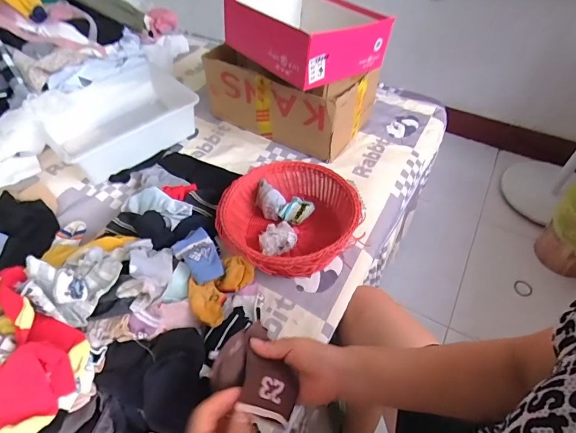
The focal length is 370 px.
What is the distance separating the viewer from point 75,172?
0.923 metres

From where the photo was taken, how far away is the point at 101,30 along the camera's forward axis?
1147 millimetres

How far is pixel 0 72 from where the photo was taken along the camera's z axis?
0.978 meters

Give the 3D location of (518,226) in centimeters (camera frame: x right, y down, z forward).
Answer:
(87.2, 3.8, 138.9)

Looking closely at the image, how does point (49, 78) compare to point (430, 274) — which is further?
point (430, 274)

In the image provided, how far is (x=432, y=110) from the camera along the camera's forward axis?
1.103 metres

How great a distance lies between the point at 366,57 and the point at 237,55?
0.309 metres

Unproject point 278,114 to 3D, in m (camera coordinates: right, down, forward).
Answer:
(-0.024, -0.260, 0.937)

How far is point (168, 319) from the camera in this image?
0.591 metres

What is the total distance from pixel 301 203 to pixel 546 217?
114.4 centimetres

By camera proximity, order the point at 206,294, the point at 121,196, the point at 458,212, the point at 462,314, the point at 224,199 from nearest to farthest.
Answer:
the point at 206,294
the point at 224,199
the point at 121,196
the point at 462,314
the point at 458,212

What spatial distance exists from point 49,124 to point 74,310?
24.29 inches

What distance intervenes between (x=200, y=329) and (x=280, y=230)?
255 millimetres

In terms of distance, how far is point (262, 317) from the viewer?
678 mm

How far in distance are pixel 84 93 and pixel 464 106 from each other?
5.125 feet

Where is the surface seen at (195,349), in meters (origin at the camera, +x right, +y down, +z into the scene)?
(-0.143, 0.205, 0.566)

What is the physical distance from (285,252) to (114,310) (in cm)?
33.6

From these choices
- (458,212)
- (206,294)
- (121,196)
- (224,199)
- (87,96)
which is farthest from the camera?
(458,212)

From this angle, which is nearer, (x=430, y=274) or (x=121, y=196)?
(x=121, y=196)

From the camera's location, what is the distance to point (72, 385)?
46.4 cm

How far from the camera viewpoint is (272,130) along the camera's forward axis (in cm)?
98.8

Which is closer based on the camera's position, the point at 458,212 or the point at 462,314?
the point at 462,314

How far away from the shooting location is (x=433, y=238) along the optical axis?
162.0 cm
